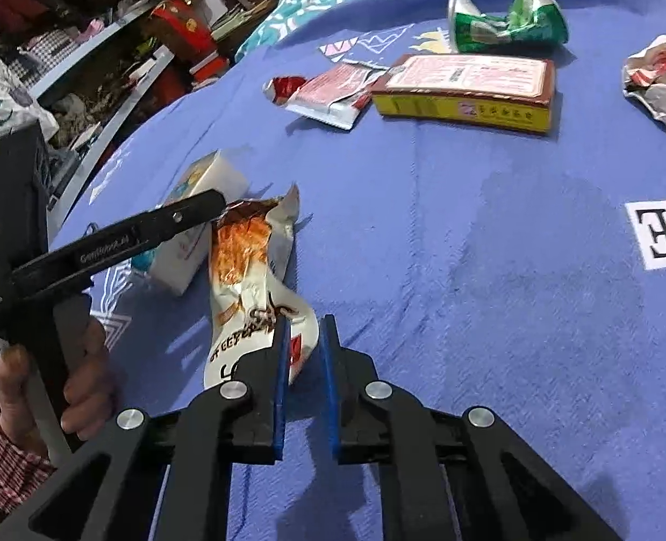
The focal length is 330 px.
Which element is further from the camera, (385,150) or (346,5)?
(346,5)

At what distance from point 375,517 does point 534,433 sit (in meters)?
0.065

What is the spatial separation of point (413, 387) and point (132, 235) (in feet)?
0.485

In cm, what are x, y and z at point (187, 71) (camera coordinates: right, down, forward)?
(-87.1, -121.1, 161.3)

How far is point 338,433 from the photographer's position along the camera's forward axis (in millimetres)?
69

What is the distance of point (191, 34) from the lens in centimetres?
142.1

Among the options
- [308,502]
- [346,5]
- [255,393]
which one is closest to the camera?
[255,393]

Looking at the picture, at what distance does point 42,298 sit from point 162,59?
195.4cm

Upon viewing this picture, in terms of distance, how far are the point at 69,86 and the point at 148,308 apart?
155.1cm

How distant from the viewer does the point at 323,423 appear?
130 mm

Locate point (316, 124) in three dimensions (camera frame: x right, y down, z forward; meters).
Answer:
(-0.012, -0.119, 0.252)

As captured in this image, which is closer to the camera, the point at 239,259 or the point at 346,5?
the point at 239,259

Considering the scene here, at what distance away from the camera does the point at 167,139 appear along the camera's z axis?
43.6cm

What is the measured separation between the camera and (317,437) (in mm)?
128

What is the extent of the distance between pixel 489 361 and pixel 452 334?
19 millimetres

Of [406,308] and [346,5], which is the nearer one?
[406,308]

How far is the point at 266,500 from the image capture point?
11.9 centimetres

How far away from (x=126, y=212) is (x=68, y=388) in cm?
27.0

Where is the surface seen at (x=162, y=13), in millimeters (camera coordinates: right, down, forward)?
(-926, -1437, 1252)

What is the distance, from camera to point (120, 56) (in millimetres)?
1228

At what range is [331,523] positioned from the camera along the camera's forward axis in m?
0.105

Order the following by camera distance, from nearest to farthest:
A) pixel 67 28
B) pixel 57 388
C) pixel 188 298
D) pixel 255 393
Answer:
1. pixel 255 393
2. pixel 57 388
3. pixel 188 298
4. pixel 67 28

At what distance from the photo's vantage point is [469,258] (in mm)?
138
